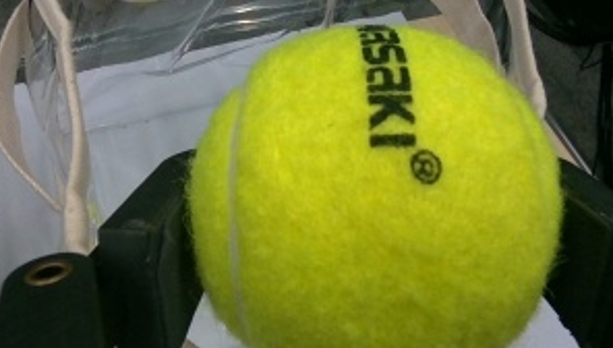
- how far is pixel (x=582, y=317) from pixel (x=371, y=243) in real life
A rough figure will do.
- 4 cm
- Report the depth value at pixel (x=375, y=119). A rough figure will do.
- 6 cm
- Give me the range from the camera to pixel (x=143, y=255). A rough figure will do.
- 7 cm
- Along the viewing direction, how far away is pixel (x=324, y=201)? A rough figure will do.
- 6 cm
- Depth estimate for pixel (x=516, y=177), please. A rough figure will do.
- 6 cm
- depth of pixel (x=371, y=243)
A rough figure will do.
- 6 cm
